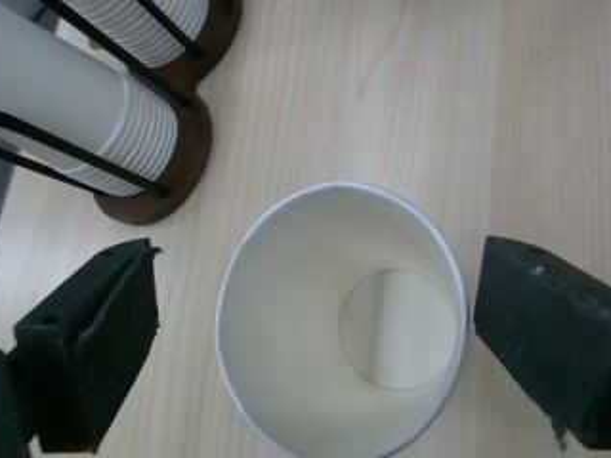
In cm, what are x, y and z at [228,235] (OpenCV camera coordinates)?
(-4.7, 0.4, 24.7)

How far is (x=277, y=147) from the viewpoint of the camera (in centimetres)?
24.8

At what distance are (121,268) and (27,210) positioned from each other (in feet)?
1.097

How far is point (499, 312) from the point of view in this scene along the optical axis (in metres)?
0.084

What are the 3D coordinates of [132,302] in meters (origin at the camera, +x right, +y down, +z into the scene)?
(-0.034, 0.014, 0.079)

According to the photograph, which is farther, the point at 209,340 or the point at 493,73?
the point at 209,340

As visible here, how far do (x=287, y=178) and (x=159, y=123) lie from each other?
9.0 centimetres

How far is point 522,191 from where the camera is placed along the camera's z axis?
0.609 ft

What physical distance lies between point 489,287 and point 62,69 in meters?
0.218

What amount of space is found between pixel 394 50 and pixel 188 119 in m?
0.136

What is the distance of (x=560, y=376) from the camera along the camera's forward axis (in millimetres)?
72

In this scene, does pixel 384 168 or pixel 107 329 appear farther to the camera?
pixel 384 168

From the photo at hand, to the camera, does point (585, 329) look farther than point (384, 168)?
No

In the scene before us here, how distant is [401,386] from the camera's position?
18.5cm

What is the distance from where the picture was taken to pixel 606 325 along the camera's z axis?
6.3 cm

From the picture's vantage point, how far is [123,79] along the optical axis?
0.782 feet

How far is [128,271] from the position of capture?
0.261ft

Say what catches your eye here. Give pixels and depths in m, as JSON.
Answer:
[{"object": "cup", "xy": [342, 315], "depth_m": 0.204}]
